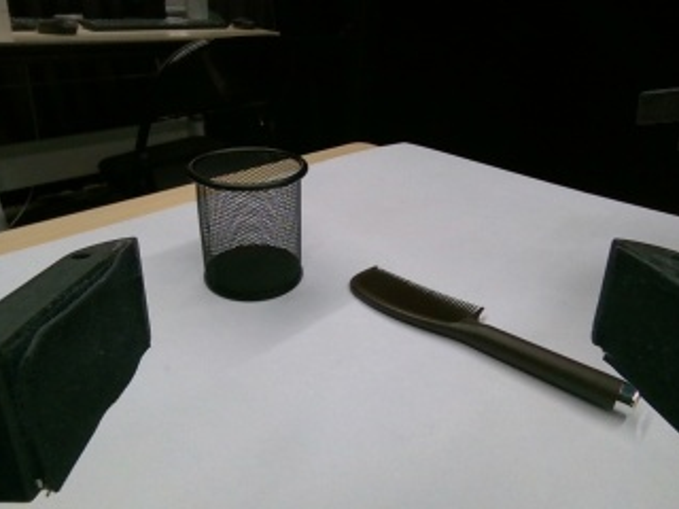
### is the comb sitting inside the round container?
no, the comb is lying on the white surface.

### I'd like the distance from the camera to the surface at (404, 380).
approximately 29.6 cm

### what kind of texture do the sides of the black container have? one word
mesh

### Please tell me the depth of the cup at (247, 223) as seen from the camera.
approximately 33.1 cm

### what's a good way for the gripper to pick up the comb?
close the jaws across the narrow sides of its handle and lift it gently.

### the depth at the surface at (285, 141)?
approximately 163.7 cm

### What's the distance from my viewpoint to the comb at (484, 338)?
approximately 31.9 cm

